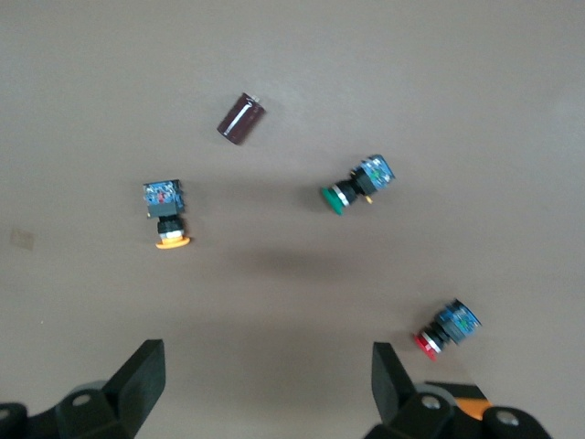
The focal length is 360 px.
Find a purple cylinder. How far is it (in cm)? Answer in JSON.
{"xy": [247, 112], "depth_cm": 38.5}
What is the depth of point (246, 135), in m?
0.412
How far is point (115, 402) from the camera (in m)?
0.112
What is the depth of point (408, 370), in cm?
48.3
